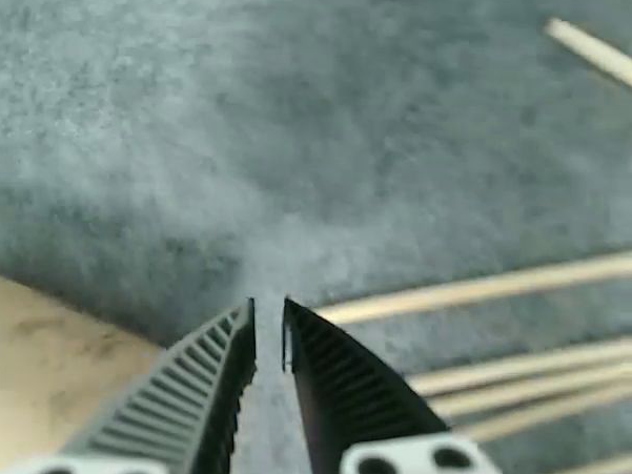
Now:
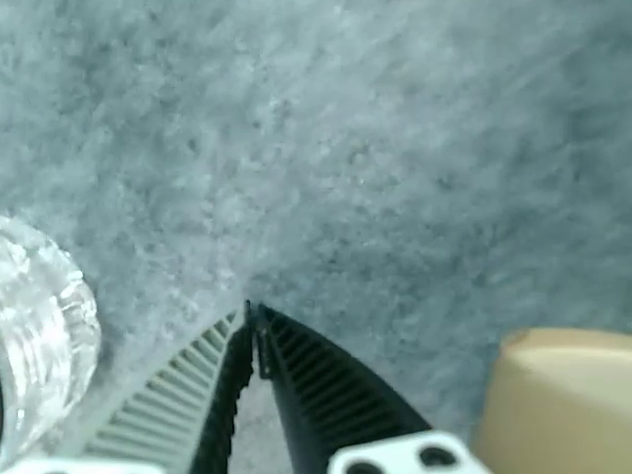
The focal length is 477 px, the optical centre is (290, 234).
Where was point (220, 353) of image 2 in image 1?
on the gripper
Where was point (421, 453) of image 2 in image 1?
on the gripper
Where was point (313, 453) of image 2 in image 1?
on the gripper
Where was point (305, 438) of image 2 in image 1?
on the gripper
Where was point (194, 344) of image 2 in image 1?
on the gripper
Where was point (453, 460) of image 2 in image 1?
on the gripper
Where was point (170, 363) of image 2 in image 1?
on the gripper
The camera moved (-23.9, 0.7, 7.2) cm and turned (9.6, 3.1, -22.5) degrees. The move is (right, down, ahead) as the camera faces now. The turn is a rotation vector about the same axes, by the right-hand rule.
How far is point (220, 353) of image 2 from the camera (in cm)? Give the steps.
Same point in image 1: it moves with the camera, so can't triangulate
Depth by eye ≈ 10.5 cm
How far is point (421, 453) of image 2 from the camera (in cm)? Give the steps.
Same point in image 1: it moves with the camera, so can't triangulate
Depth by eye ≈ 7.5 cm
